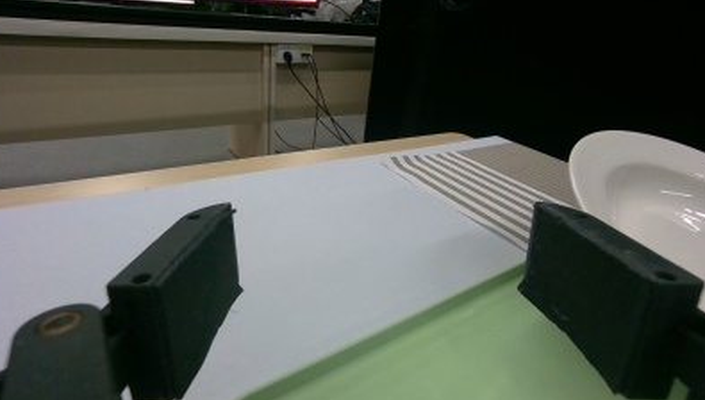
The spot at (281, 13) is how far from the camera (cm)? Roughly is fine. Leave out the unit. 173
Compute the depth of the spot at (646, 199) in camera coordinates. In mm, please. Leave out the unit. 299
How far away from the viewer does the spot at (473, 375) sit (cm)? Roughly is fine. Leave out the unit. 24
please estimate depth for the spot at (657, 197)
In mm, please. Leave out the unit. 300
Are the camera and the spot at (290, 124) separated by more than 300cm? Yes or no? no
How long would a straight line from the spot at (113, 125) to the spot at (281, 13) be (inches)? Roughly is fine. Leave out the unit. 34
